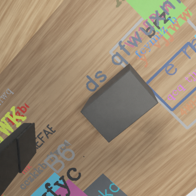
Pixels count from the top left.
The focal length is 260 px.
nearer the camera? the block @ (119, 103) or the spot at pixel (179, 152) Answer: Comparing how far the block @ (119, 103) and the spot at pixel (179, 152) are from the camera, the nearer is the block @ (119, 103).
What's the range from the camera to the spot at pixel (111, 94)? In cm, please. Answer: The spot at pixel (111, 94) is at a depth of 22.9 centimetres.
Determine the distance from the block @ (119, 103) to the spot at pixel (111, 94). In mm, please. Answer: The vector from the block @ (119, 103) to the spot at pixel (111, 94) has a length of 11 millimetres.
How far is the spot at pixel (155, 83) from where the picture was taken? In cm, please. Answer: Along the camera's viewing axis, the spot at pixel (155, 83) is 28.3 centimetres out.
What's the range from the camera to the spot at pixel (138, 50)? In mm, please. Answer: Relative to the camera, the spot at pixel (138, 50) sits at a depth of 277 millimetres.
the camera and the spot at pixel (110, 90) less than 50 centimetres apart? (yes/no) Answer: Yes.
